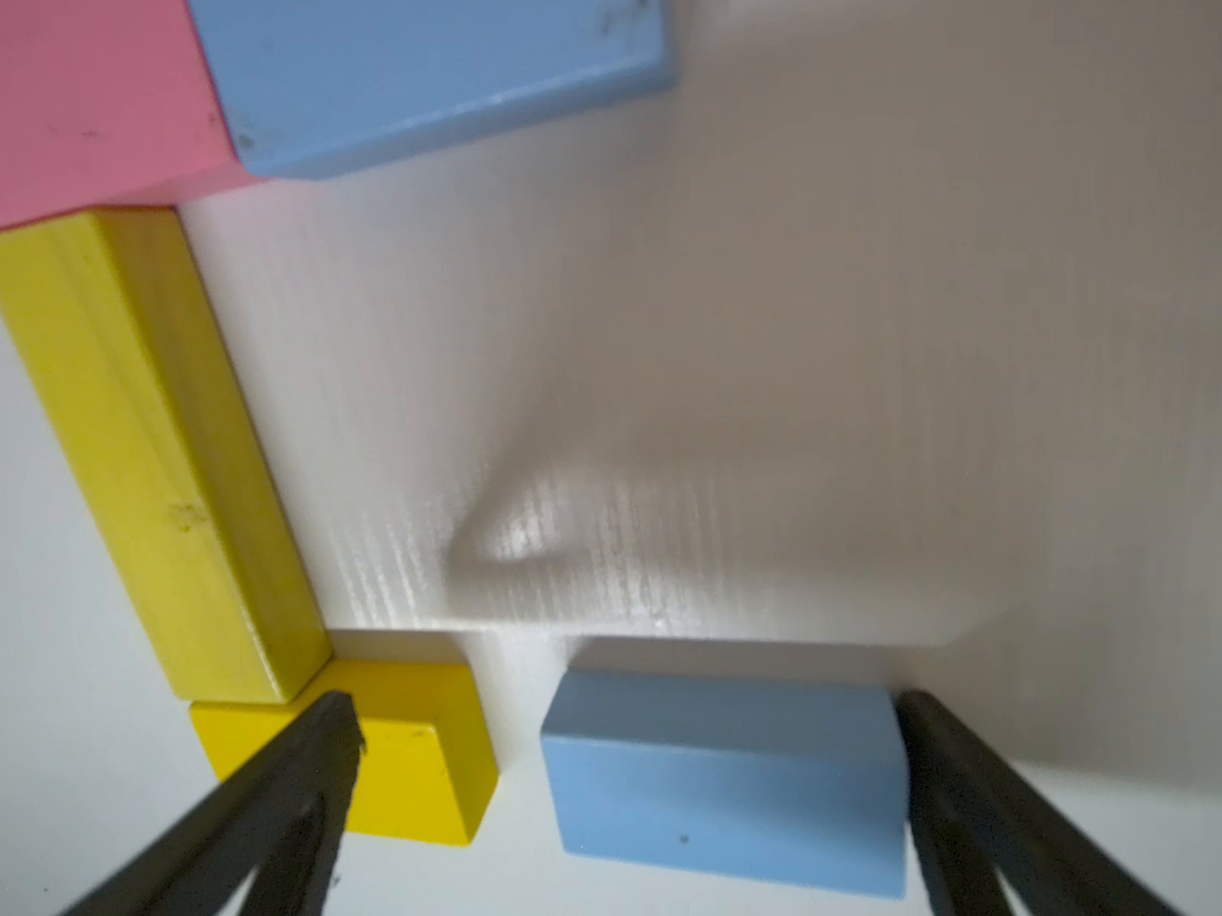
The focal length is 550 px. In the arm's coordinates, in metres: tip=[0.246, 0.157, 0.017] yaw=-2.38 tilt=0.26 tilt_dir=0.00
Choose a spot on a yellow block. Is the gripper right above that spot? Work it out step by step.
Yellow block: pixel (93, 280)
Spot straight below the gripper: (615, 736)
Error right in the image ≈ -0.086 m
Error up in the image ≈ 0.071 m
Image right, in the arm's axes = (cos(yaw), sin(yaw)) = (cos(-2.38), sin(-2.38)) = (-0.724, -0.690)
Image up, in the arm's axes = (-sin(yaw), cos(yaw)) = (0.690, -0.724)
Move = error right × image right + error up × image up = -0.086 × (-0.724, -0.690) + 0.071 × (0.690, -0.724) = (0.111, 0.008) m
Goal = tip + move = (0.246, 0.157) + (0.111, 0.008) = (0.357, 0.165) m
Distance to move = √(0.111² + 0.008²) = 0.111 m
Lined up (within 0.02 m)? 0.111 ≥ 0.02, so no
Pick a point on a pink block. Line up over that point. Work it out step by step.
Pink block: pixel (45, 77)
Spot straight below the gripper: (615, 736)
Error right in the image ≈ -0.082 m
Error up in the image ≈ 0.097 m
Image right, in the arm's axes = (cos(yaw), sin(yaw)) = (cos(-2.38), sin(-2.38)) = (-0.724, -0.690)
Image up, in the arm's axes = (-sin(yaw), cos(yaw)) = (0.690, -0.724)
Move = error right × image right + error up × image up = -0.082 × (-0.724, -0.690) + 0.097 × (0.690, -0.724) = (0.126, -0.014) m
Goal = tip + move = (0.246, 0.157) + (0.126, -0.014) = (0.372, 0.143) m
Distance to move = √(0.126² + (-0.014)²) = 0.127 m
Lined up before the move (within 0.02 m)? 0.127 ≥ 0.02, so no
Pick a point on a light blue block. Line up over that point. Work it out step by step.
Light blue block: pixel (380, 50)
Spot straight below the gripper: (615, 736)
Error right in the image ≈ -0.029 m
Error up in the image ≈ 0.098 m
Image right, in the arm's axes = (cos(yaw), sin(yaw)) = (cos(-2.38), sin(-2.38)) = (-0.724, -0.690)
Image up, in the arm's axes = (-sin(yaw), cos(yaw)) = (0.690, -0.724)
Move = error right × image right + error up × image up = -0.029 × (-0.724, -0.690) + 0.098 × (0.690, -0.724) = (0.089, -0.051) m
Goal = tip + move = (0.246, 0.157) + (0.089, -0.051) = (0.335, 0.106) m
Distance to move = √(0.089² + (-0.051)²) = 0.103 m
Lined up before the move (within 0.02 m)? 0.103 ≥ 0.02, so no
